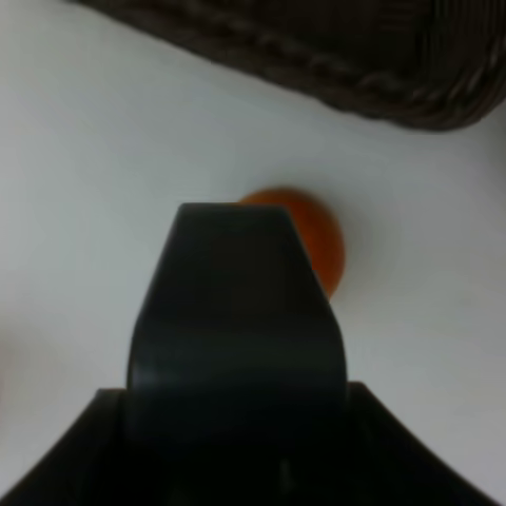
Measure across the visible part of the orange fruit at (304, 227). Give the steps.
Actual size ≈ 6.0 cm
Endpoints: (268, 189), (343, 269)
Size in the image = sqrt((343 - 268)^2 + (269 - 189)^2) = 110 px
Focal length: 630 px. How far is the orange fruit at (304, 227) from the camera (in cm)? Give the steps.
Distance = focal length * actual size / size in the image = 630 * 6.0 / 110 = 34.4 cm
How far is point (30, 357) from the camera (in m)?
0.370
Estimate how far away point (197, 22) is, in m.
0.258
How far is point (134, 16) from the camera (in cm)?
26.4
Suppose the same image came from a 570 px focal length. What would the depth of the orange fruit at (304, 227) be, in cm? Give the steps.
Distance = focal length * actual size / size in the image = 570 * 6.0 / 110 = 31.1 cm
